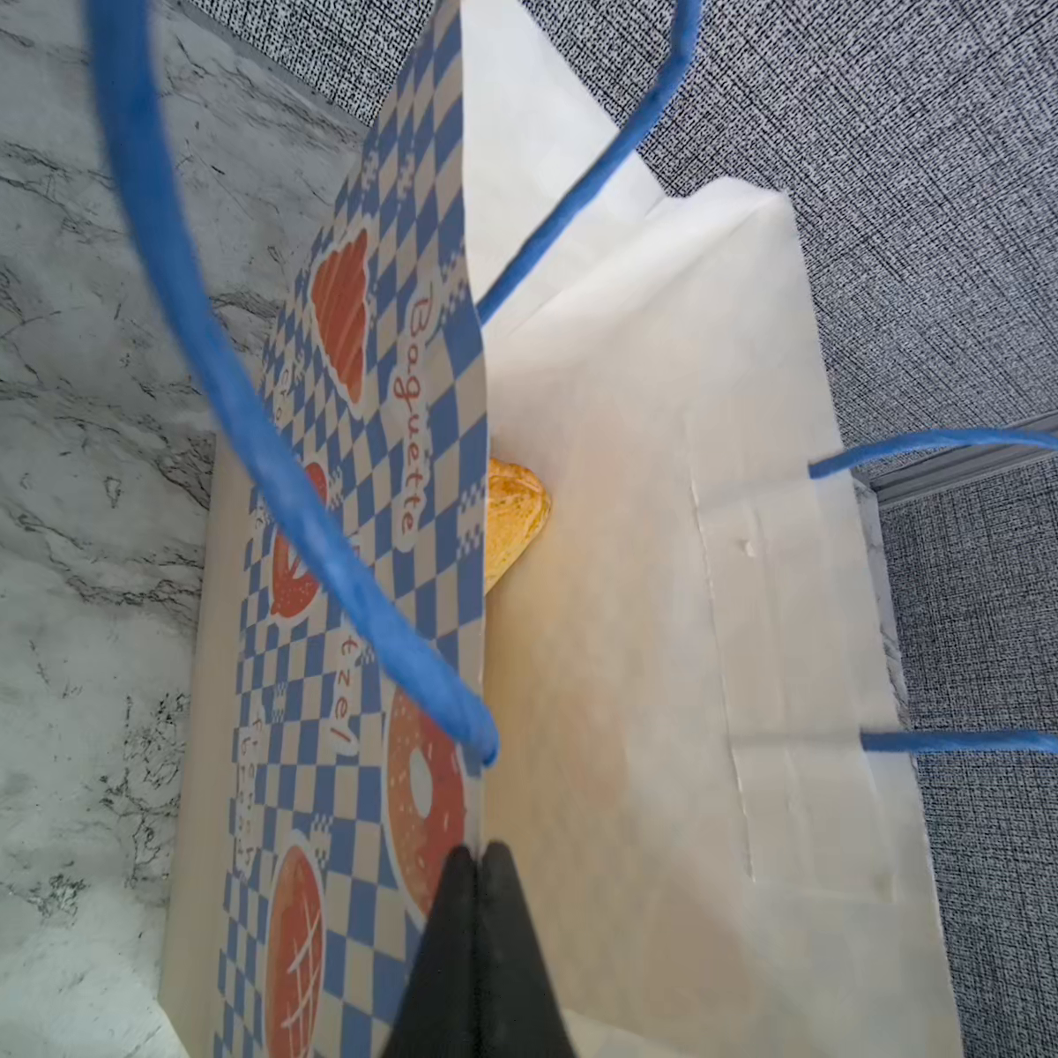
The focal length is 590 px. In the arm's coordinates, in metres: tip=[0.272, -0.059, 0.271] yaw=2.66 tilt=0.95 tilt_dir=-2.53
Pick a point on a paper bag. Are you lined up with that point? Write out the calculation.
Paper bag: pixel (324, 831)
Spot straight below the gripper: (370, 855)
Gap right in the picture ≈ -0.004 m
Gap up in the picture ≈ 0.003 m
Picture right, in the arm's axes = (cos(yaw), sin(yaw)) = (cos(2.66), sin(2.66)) = (-0.886, 0.463)
Picture up, in the arm's axes = (-sin(yaw), cos(yaw)) = (-0.463, -0.886)
Move = gap right * picture right + gap up * picture up = -0.004 * (-0.886, 0.463) + 0.003 * (-0.463, -0.886) = (0.002, -0.005) m
Goal = tip + move = (0.272, -0.059) + (0.002, -0.005) = (0.274, -0.064) m
Distance to move = sqrt(0.002^2 + (-0.005)^2) = 0.005 m
Lined up (within 0.02 m)? 0.005 < 0.02, so yes
